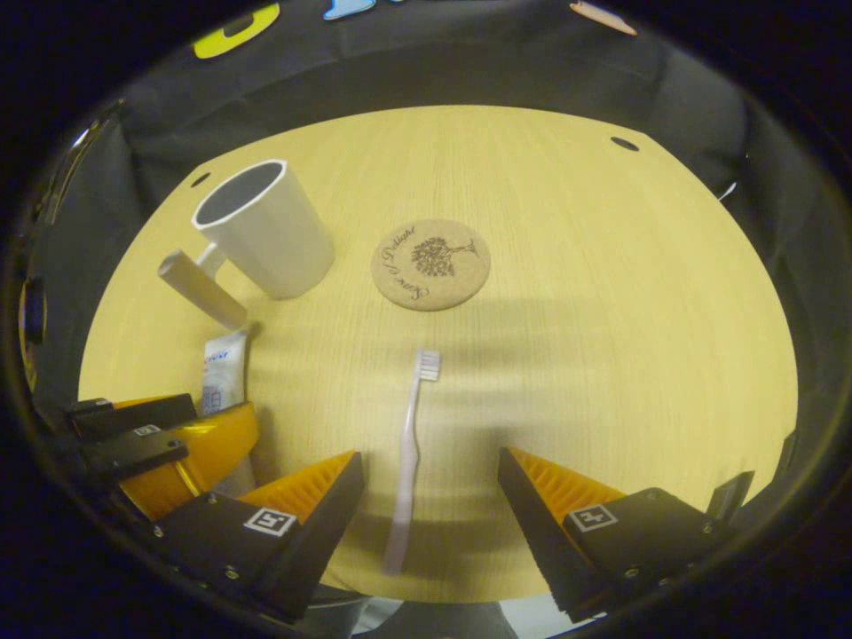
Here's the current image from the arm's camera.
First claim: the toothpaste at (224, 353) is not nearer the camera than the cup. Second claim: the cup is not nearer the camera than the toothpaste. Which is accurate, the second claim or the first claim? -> The first claim
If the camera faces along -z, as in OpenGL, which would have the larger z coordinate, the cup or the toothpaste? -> The cup
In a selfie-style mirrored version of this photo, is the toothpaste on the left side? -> No
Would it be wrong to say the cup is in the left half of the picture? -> No
